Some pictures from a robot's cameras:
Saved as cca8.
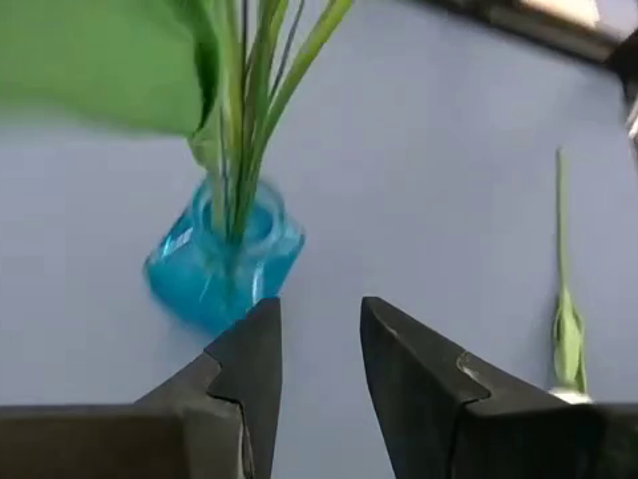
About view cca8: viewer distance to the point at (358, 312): 33.3 cm
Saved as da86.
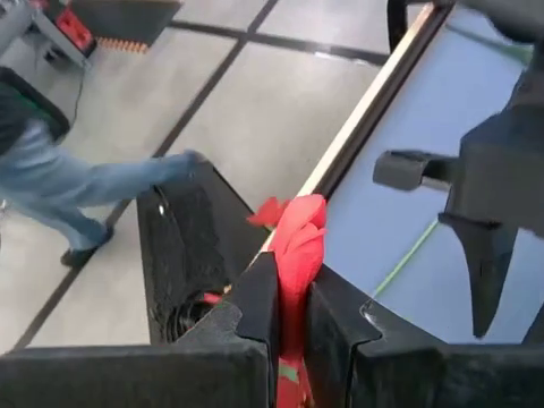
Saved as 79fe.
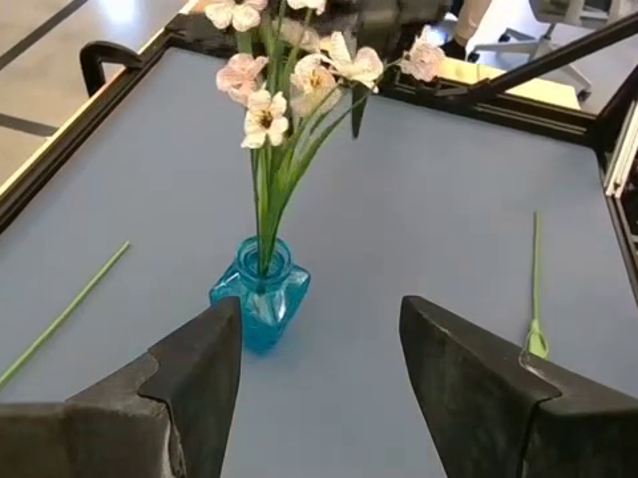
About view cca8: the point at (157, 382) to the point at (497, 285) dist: 28.9 cm
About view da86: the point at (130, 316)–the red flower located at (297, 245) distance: 167.1 cm
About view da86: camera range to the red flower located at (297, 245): 9.0 cm
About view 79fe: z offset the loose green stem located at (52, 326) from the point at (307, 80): 13.6 cm
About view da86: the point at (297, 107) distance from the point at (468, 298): 148.9 cm
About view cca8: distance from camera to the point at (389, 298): 34.7 cm
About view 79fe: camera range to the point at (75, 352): 38.4 cm
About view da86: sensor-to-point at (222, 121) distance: 191.4 cm
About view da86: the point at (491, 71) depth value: 51.7 cm
